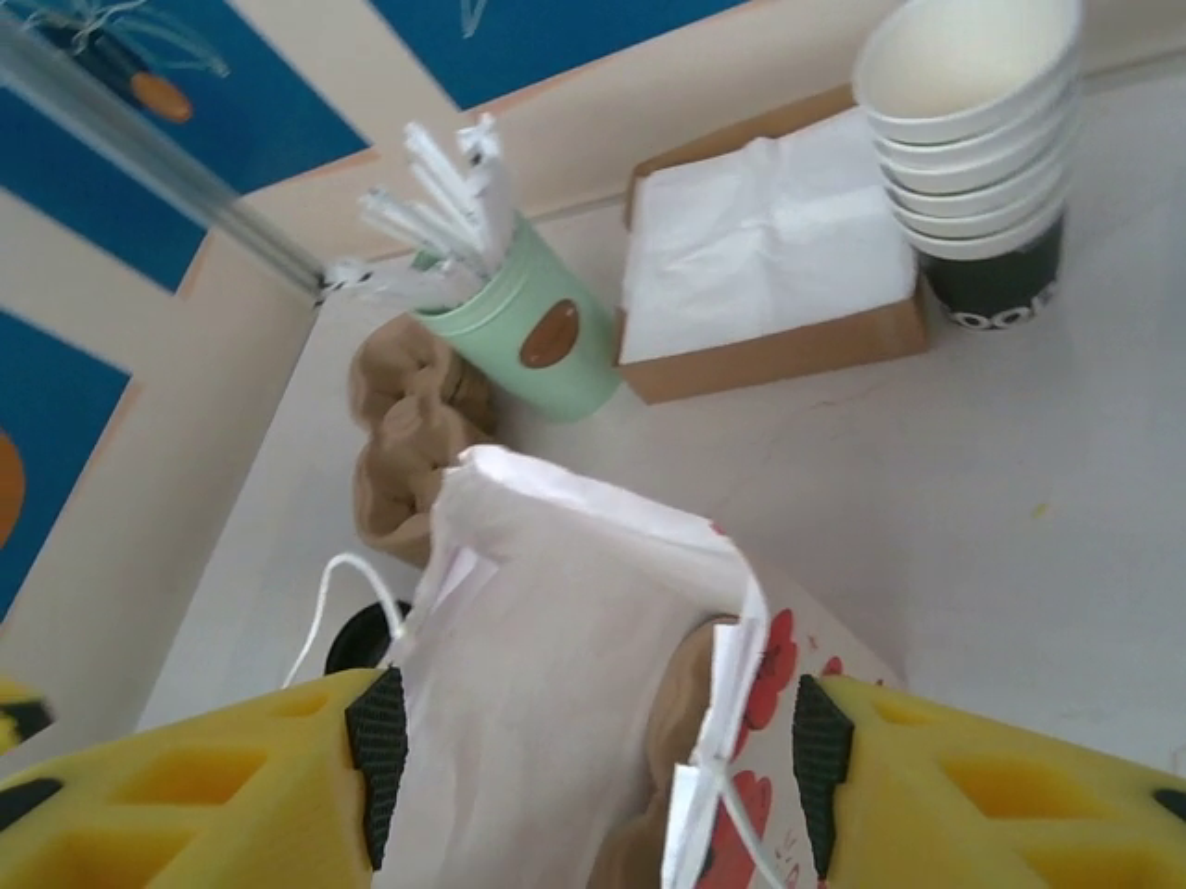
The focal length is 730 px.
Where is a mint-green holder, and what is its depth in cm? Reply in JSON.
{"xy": [488, 328], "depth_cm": 50.5}
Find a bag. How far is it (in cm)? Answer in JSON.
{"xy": [566, 584], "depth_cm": 33.3}
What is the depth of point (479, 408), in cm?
60.7
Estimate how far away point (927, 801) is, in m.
0.061
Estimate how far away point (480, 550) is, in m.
0.277
